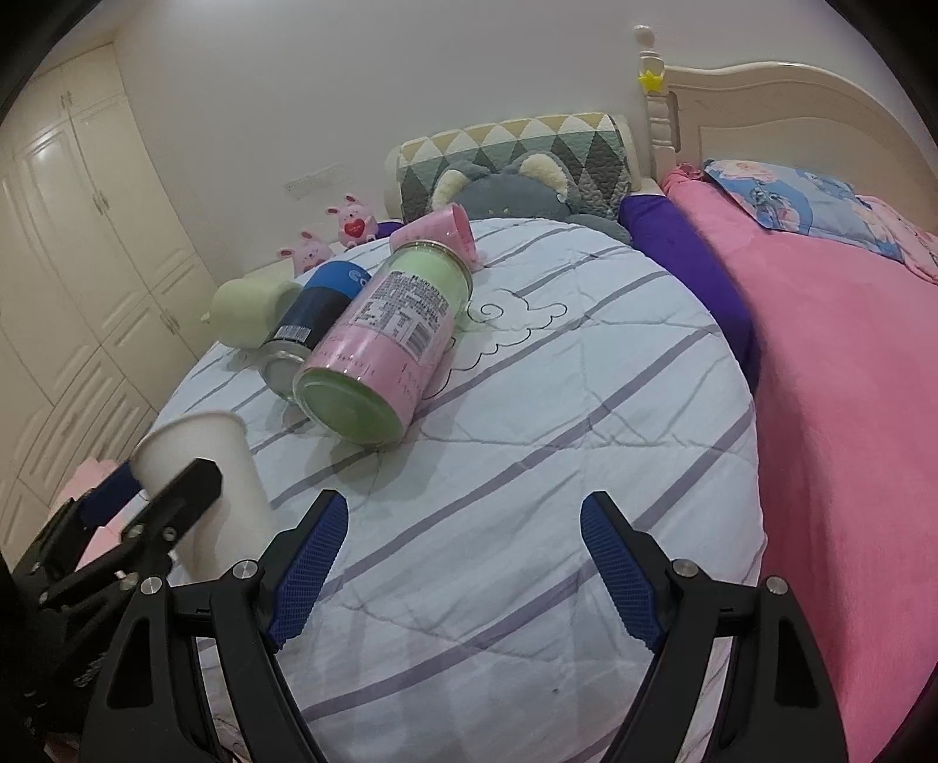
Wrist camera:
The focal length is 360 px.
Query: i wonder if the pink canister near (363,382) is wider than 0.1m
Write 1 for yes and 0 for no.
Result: 0
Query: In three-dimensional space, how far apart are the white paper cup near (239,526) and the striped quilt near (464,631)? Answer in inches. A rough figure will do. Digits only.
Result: 4
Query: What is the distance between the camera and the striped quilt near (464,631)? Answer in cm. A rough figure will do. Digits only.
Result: 12
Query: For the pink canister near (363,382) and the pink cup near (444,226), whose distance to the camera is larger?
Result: pink cup
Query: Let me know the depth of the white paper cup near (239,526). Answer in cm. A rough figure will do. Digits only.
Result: 12
